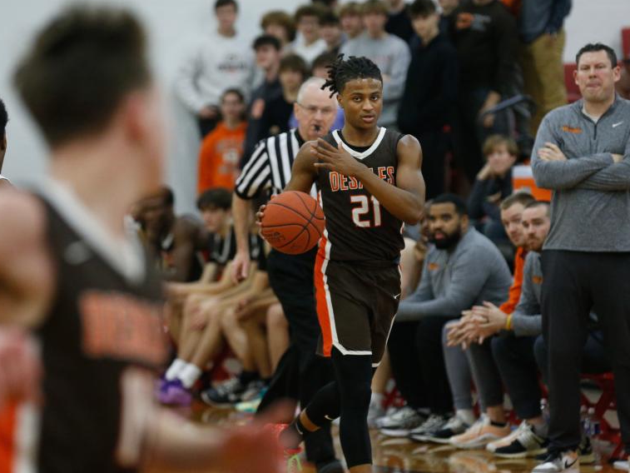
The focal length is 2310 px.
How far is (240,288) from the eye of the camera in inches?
767

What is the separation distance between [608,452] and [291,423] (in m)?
2.00

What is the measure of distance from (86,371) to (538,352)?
31.1 ft

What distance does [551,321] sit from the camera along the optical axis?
12.8 m

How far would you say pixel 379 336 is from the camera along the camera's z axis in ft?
36.1

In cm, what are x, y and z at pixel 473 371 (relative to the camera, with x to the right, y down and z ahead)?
(103, 88, 1511)

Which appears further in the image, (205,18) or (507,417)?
(205,18)

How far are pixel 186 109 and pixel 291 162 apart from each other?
12.1 m

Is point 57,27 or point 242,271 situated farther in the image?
point 242,271

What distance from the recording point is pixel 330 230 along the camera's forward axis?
11.1 m

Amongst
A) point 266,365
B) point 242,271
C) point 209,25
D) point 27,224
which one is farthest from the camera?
point 209,25

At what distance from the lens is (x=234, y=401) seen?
19211 millimetres

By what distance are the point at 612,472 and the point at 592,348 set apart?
833 millimetres

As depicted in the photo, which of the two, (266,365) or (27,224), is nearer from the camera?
(27,224)

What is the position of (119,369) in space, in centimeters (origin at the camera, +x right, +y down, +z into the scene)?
(-38, 25, 442)

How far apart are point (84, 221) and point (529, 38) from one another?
1627 cm

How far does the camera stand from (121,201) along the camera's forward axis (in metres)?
4.51

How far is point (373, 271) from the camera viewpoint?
35.7ft

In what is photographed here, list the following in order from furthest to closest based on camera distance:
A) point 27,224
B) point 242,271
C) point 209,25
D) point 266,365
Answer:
point 209,25 → point 266,365 → point 242,271 → point 27,224

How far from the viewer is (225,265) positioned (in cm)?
2015

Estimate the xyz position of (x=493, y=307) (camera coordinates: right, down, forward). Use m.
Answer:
(1.11, 0.44, 14.41)

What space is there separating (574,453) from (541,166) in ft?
5.22

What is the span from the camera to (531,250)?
14.3 metres
